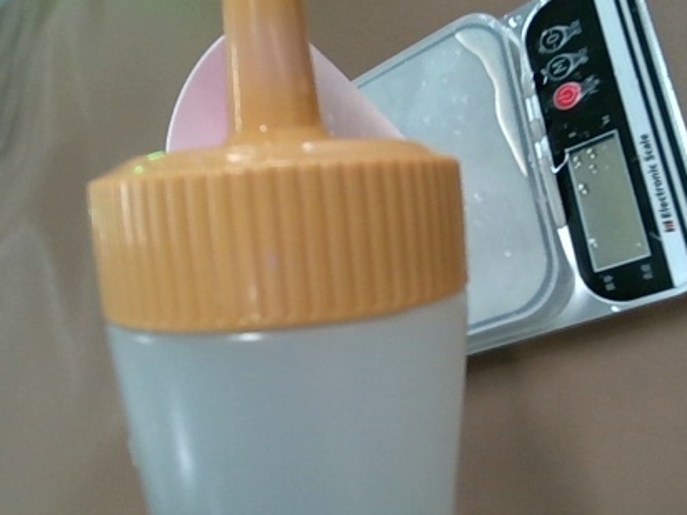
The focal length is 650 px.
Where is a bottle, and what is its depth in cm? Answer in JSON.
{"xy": [284, 267], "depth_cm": 7.5}
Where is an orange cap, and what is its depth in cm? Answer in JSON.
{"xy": [290, 225], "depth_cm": 7.4}
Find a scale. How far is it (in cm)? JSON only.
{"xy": [551, 100], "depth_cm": 27.0}
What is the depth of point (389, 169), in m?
0.078
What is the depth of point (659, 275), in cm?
23.5
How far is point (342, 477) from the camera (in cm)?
8.3
